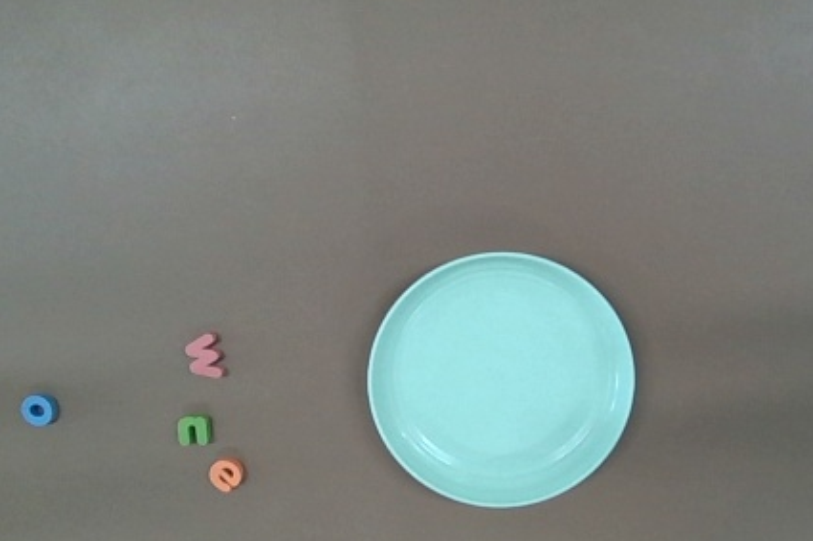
Question: the blue plate at x=500, y=385, width
Answer in inches. Roughly is fine.
Answer: About 8 in.

Question: So how far away from us is the blue plate at x=500, y=385 in this picture in inches? Roughly is fine.
Answer: About 23 in.

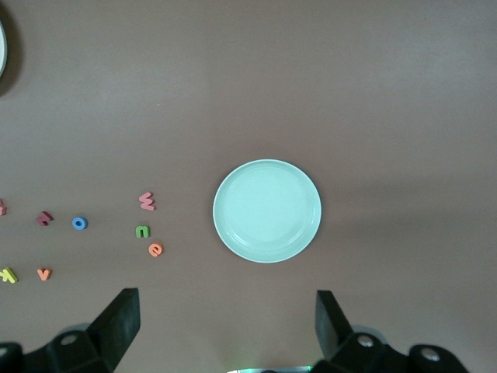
Question: So how far away from us is the blue plate at x=266, y=213 in this picture in inches? Roughly is fine.
Answer: About 23 in.

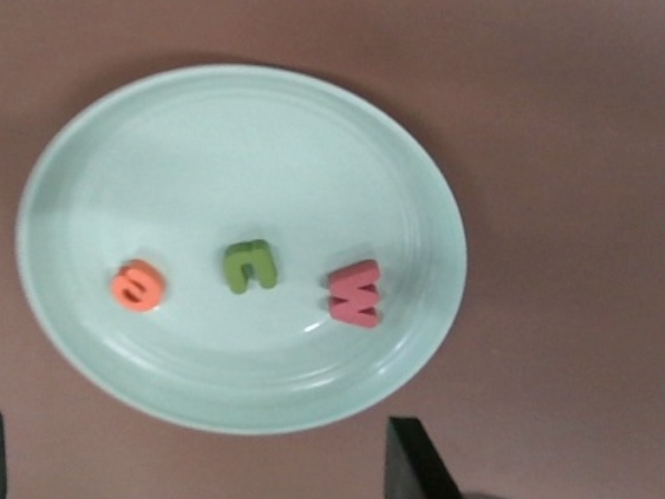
Question: So how far away from us is the pale green plate at x=190, y=163 in this picture in inches? Roughly is fine.
Answer: About 11 in.

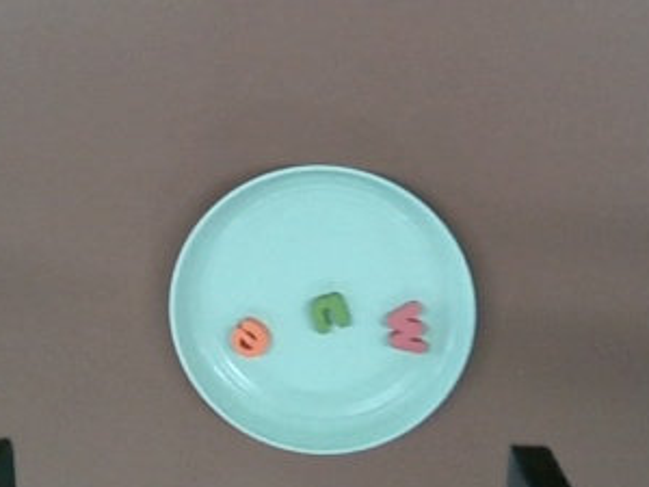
Question: So how far away from us is the blue plate at x=306, y=252 in this picture in inches? Roughly is fine.
Answer: About 22 in.

